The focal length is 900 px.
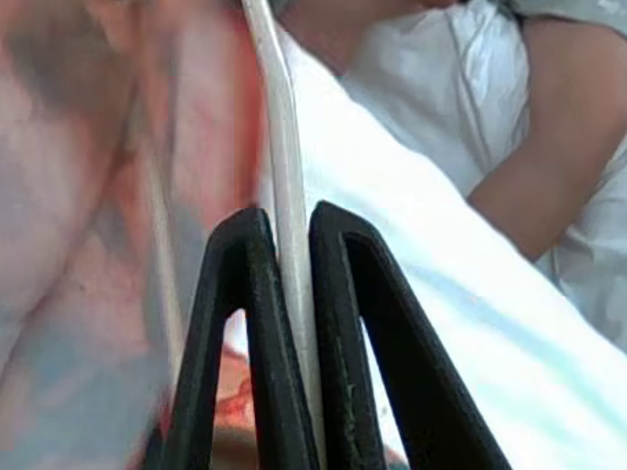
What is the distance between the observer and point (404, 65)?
4.102 feet

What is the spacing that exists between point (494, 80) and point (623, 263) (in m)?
0.294

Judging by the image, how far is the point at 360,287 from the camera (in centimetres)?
11.3

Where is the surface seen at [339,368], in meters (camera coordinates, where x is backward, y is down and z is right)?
(-0.098, 0.015, 0.003)

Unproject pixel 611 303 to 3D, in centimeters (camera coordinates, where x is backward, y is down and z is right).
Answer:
(-121.9, 9.3, 38.8)

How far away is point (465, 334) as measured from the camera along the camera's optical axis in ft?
1.807

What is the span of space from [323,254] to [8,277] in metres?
0.196

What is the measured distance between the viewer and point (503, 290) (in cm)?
60.7

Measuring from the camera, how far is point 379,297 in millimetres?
111

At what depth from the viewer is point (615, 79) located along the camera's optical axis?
121.9 cm

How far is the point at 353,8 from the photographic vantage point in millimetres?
1239

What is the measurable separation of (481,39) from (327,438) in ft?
3.945

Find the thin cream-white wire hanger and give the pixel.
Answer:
[283, 110]

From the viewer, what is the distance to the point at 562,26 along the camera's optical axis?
1.249 meters
